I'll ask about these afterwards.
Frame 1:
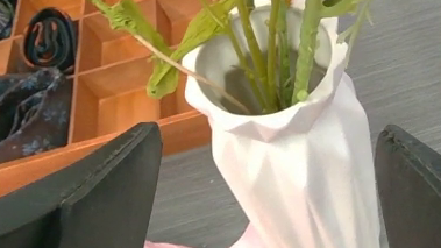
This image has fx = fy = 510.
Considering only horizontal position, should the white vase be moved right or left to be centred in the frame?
left
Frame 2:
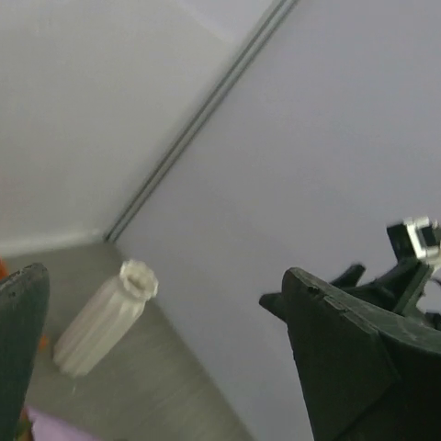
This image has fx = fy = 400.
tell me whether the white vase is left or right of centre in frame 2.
left
